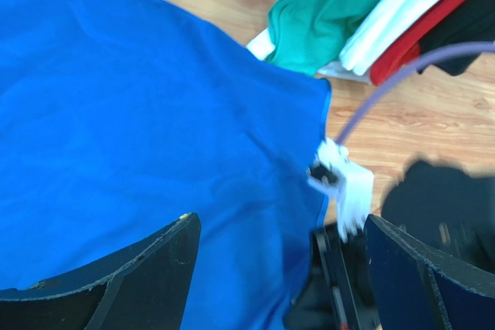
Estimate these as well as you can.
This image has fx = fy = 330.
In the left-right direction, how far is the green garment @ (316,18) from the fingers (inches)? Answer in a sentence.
The left-right offset of the green garment @ (316,18) with respect to the end effector is 1.8 in to the right.
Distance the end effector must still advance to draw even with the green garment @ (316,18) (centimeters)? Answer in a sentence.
For the fingertips to be even with the green garment @ (316,18), the arm must advance 40.9 cm.
